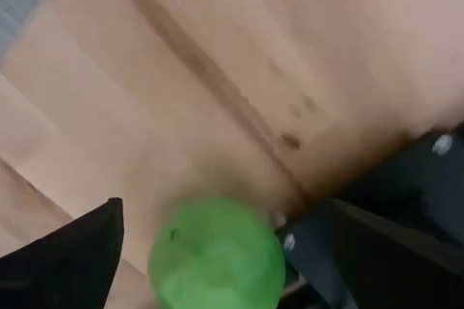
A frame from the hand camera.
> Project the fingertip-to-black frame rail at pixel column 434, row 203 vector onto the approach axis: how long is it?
about 3.1 inches
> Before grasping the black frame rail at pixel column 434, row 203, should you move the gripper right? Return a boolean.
true
